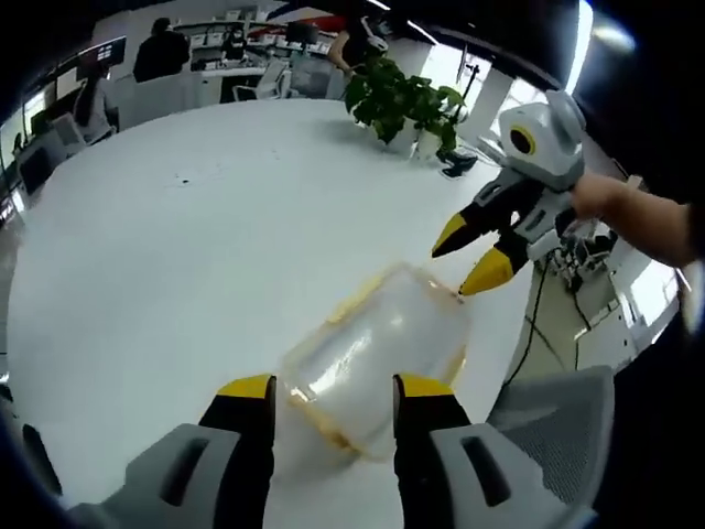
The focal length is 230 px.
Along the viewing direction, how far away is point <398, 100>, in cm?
About 48.9 centimeters from the camera.

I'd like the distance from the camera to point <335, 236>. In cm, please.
Point <335, 236> sits about 33.9 centimeters away.

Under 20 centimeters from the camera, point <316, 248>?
no

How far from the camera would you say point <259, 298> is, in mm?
Close to 245 millimeters.

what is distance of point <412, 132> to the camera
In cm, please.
About 58.9 centimeters from the camera.

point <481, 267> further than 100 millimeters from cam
yes

